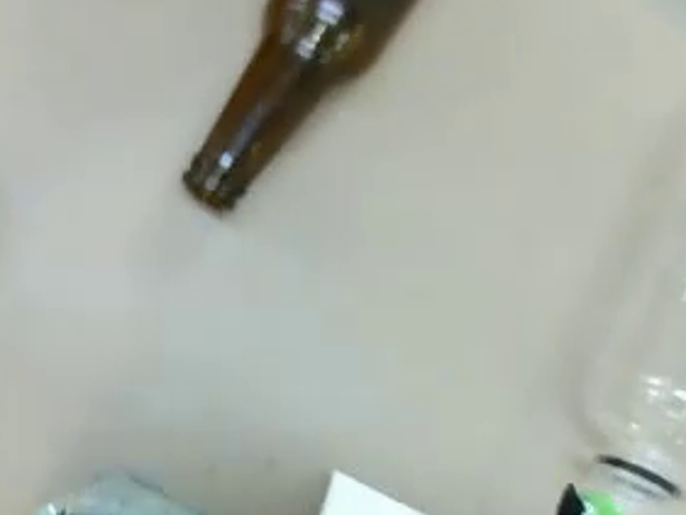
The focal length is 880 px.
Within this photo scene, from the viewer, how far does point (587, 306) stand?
0.41 metres

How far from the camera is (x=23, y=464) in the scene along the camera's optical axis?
35.0 cm

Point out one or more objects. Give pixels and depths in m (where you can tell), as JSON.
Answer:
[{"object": "table", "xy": [428, 335], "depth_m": 0.392}, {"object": "brown glass bottle", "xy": [330, 13]}]

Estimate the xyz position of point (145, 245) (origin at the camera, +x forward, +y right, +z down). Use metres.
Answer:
(0.374, -0.084, -0.006)

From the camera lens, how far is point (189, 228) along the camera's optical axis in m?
0.38

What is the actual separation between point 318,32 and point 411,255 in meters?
0.11

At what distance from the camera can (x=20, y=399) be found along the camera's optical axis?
13.96 inches

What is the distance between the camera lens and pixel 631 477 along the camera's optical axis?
384 millimetres

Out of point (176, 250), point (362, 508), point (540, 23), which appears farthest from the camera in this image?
point (540, 23)

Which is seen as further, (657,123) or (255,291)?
(657,123)

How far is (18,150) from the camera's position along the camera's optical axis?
36.9 cm

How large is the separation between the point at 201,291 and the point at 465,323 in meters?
0.12

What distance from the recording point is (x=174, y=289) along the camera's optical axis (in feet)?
1.23

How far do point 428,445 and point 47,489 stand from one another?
165 millimetres

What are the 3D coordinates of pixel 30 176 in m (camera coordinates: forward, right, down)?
(0.369, -0.134, -0.036)

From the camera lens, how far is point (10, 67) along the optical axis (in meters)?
0.37

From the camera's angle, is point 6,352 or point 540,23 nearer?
point 6,352

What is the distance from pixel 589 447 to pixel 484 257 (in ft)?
0.33
